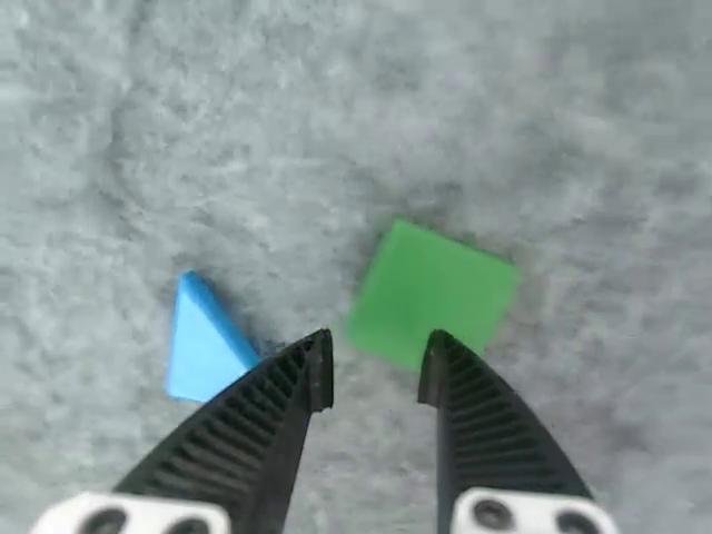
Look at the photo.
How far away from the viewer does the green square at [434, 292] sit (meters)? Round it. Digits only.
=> 0.13
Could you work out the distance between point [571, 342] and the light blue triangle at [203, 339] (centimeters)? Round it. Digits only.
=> 10
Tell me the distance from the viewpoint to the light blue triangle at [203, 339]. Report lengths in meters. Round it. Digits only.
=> 0.13
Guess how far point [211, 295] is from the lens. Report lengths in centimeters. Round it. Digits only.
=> 14
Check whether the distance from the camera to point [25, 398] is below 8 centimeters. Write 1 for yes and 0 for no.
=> 0
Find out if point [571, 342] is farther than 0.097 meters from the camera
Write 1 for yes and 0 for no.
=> 1
